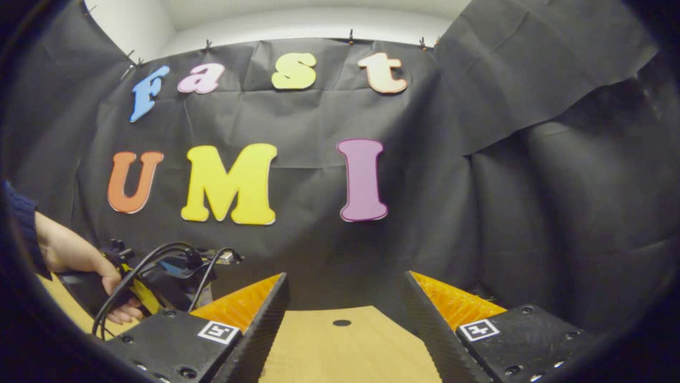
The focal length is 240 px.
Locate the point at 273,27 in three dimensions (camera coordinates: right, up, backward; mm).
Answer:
(-440, 1163, -1071)

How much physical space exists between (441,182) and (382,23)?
117.0cm

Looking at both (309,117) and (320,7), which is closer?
(309,117)

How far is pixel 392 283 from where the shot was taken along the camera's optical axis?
68.7 cm

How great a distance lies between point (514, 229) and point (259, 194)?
31.67 inches

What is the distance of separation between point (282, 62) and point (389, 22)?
2.538 feet

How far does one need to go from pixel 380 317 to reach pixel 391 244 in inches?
10.73

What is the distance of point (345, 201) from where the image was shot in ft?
2.38

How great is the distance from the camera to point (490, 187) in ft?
2.06

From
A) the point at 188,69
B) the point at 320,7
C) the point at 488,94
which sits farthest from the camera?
the point at 320,7

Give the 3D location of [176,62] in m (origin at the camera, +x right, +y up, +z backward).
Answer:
(-0.961, 0.801, -0.871)

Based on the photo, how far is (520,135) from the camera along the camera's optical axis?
0.48 meters

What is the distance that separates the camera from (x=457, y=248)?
2.233ft

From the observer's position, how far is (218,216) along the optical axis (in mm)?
684

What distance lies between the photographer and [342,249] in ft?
2.30

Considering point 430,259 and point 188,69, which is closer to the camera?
point 430,259

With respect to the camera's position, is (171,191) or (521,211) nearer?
(521,211)

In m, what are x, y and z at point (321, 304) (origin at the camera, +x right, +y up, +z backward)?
(-0.063, -0.420, -0.669)

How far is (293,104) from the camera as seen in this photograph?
85.0 centimetres

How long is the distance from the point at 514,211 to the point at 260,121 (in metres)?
0.94

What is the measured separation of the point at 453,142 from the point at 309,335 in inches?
33.51

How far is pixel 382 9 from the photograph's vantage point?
1.11 metres

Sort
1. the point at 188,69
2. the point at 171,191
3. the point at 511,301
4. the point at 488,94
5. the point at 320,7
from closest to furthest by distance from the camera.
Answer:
the point at 511,301 → the point at 488,94 → the point at 171,191 → the point at 188,69 → the point at 320,7
